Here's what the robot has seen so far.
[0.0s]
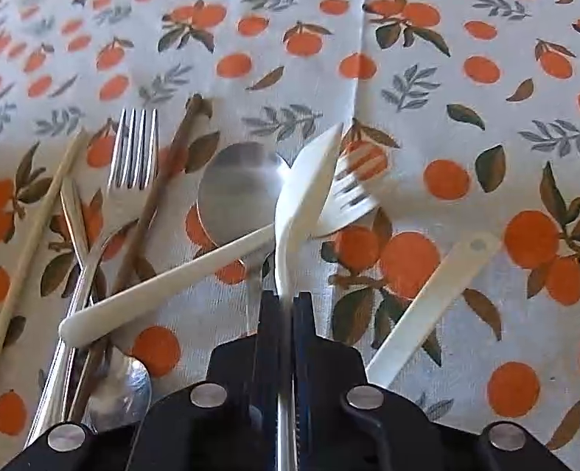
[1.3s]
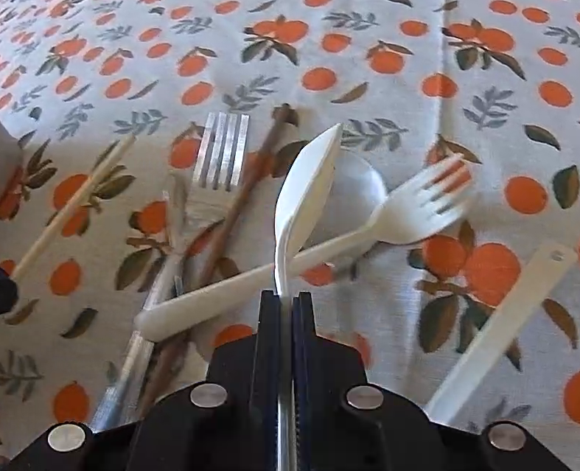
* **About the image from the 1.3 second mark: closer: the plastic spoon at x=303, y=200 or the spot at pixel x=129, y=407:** The plastic spoon at x=303, y=200
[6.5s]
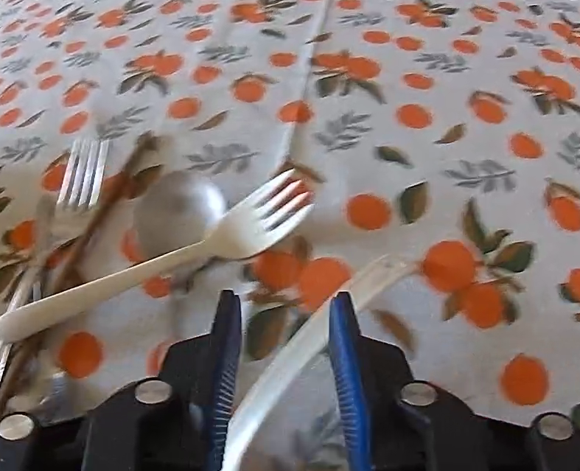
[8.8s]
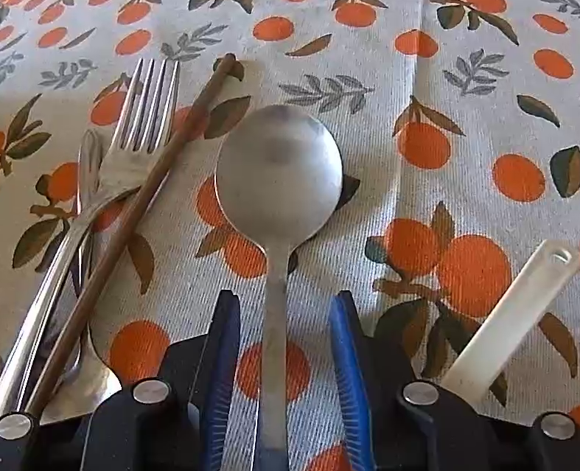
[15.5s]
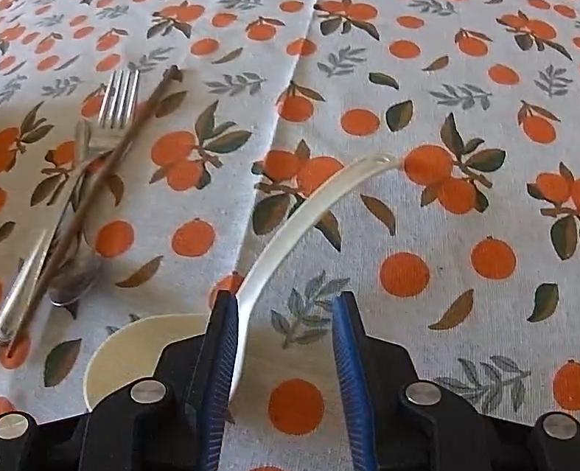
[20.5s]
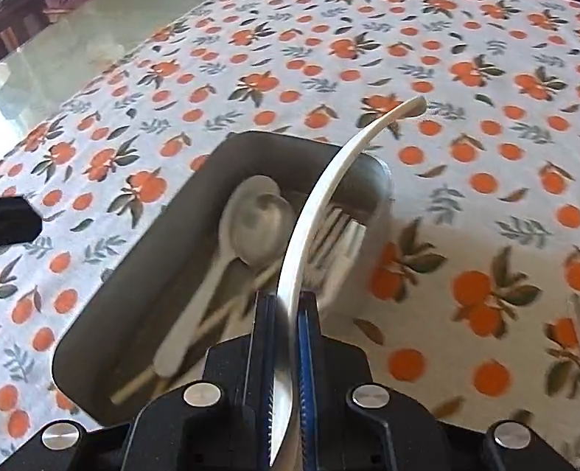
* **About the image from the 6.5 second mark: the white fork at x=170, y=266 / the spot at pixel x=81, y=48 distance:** 264mm
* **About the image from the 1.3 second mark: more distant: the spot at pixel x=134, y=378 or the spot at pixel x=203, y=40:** The spot at pixel x=203, y=40
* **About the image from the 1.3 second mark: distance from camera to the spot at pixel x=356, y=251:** 185mm
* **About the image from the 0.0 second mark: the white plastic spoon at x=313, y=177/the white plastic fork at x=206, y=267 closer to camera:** The white plastic spoon
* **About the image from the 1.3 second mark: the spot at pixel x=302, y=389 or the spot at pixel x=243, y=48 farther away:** The spot at pixel x=243, y=48
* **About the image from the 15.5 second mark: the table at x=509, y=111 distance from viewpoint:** 234mm
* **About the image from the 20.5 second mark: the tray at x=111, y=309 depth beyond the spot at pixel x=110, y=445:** 173mm
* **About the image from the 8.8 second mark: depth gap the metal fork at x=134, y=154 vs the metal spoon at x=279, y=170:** 24mm
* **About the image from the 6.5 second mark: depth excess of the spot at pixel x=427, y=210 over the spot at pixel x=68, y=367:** 38mm
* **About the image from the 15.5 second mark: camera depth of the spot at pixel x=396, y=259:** 192mm
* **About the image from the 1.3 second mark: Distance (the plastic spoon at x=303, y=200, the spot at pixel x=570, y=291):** 116mm
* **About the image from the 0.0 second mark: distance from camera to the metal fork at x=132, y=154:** 223mm
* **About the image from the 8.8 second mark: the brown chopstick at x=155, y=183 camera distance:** 164mm
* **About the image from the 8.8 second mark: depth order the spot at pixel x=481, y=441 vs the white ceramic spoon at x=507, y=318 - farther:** The white ceramic spoon at x=507, y=318
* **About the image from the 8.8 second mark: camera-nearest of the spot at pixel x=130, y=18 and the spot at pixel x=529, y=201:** The spot at pixel x=529, y=201
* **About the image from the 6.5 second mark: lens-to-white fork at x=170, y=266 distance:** 186mm
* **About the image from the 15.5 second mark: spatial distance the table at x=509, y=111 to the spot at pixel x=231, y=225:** 169mm
